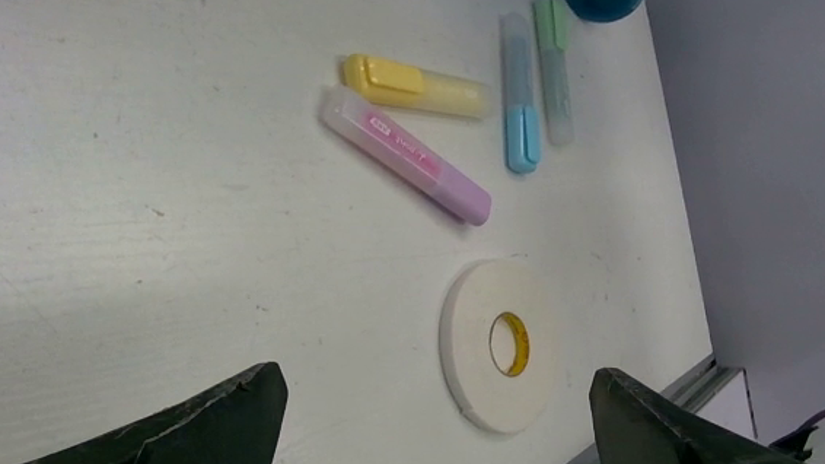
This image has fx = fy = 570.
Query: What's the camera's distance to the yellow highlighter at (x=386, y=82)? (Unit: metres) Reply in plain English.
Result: From where the picture was taken, the yellow highlighter at (x=386, y=82) is about 0.302 metres away.
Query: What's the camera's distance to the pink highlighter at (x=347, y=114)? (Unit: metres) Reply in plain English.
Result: From where the picture was taken, the pink highlighter at (x=347, y=114) is about 0.287 metres away.
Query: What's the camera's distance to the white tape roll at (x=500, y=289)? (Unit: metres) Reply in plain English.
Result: From where the picture was taken, the white tape roll at (x=500, y=289) is about 0.369 metres away.
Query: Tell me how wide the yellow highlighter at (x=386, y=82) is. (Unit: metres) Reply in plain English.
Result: From the image, the width of the yellow highlighter at (x=386, y=82) is estimated at 0.021 metres.
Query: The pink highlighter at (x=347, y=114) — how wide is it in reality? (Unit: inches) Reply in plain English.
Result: From the image, the width of the pink highlighter at (x=347, y=114) is estimated at 0.8 inches.
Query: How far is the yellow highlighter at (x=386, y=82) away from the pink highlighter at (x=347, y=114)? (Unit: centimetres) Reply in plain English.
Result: The distance of the yellow highlighter at (x=386, y=82) from the pink highlighter at (x=347, y=114) is about 3.2 centimetres.
